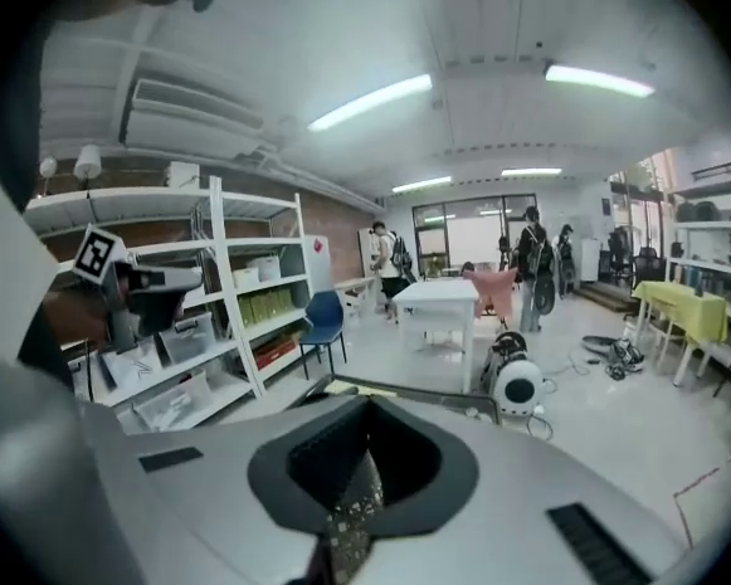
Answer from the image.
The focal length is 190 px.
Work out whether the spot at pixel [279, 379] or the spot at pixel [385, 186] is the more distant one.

The spot at pixel [385, 186]

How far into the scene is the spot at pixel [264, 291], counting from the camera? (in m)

2.03 m

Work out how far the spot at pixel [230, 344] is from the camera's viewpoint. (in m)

1.36 m

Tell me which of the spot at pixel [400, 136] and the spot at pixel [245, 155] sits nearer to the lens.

The spot at pixel [245, 155]

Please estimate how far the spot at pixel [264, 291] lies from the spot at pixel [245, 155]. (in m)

1.72 m

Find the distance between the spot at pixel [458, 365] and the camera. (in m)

1.70 m

